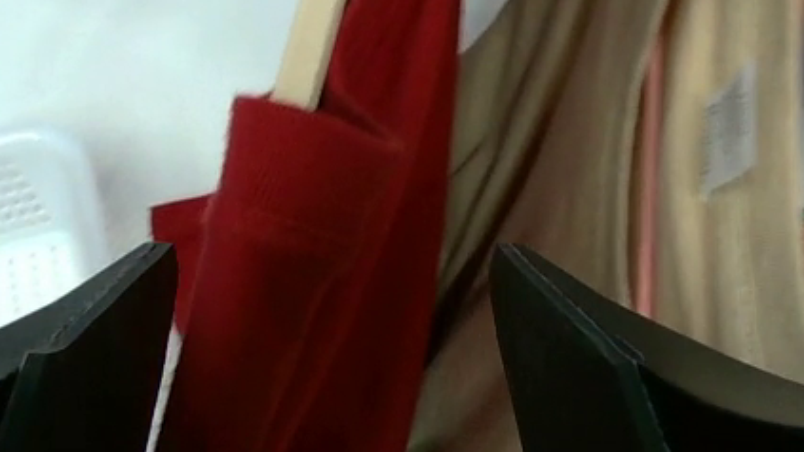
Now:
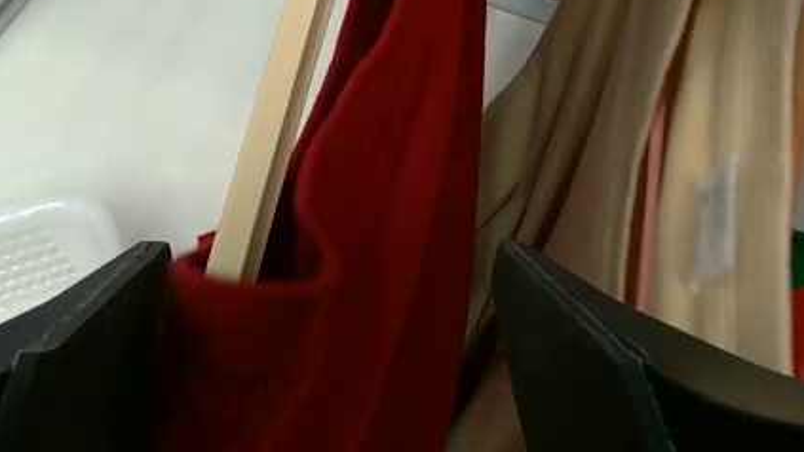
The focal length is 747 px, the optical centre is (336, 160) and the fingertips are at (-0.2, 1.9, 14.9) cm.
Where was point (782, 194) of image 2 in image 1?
[791, 102]
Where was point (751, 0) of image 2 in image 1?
out of view
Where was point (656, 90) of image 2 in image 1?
[658, 15]
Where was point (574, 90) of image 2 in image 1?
[551, 41]
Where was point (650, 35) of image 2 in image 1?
out of view
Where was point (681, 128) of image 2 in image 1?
[685, 49]
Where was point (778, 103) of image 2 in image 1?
[785, 19]
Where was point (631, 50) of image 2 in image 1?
out of view
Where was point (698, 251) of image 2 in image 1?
[709, 160]
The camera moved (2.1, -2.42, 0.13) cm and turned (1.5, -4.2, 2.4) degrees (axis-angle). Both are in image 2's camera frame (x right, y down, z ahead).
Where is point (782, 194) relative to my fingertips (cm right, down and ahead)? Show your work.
Match in image 1: (791, 102)
Lens distortion: small
Corrected for the turn = (791, 102) rotated by (-1.5, 4.2, -2.4) degrees = (866, 98)
Parallax in y = 98 − 194 = -96 px
Pixels from centre = 98 − 160 = -62 px
Depth = (focal length × move down − pixels from centre × move ahead) / parallax = (747 × (-2.42) − (-62) × 0.13) / (-96) = (-1807.74 − (-8.06)) / (-96) = -1799.68 / (-96) = 18.7 cm
Right of the camera = (x − centre x) × depth / focal length = (782 − 336) × 18.7 / 747 = 11.2 cm
Down from the camera = (y − centre y) × depth / focal length = (194 − 160) × 18.7 / 747 = 0.9 cm
Offset = (right, down, depth) − fingertips = (11.2, 0.9, 18.7) − (-0.2, 1.9, 14.9) = (11.4, -1.0, 3.8) cm
Between the fingers? no
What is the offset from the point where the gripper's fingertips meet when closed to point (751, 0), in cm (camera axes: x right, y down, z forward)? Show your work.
Match in image 1: out of view, so can't triangulate
Depth by eye ≈ 21.0 cm
Right of the camera = (x − centre x) × depth / focal length = (751 − 336) × 21.0 / 747 = 11.7 cm
Down from the camera = (y − centre y) × depth / focal length = (0 − 160) × 21.0 / 747 = -4.5 cm
Offset = (right, down, depth) − fingertips = (11.7, -4.5, 21.0) − (-0.2, 1.9, 14.9) = (11.9, -6.4, 6.1) cm
Between the fingers? no
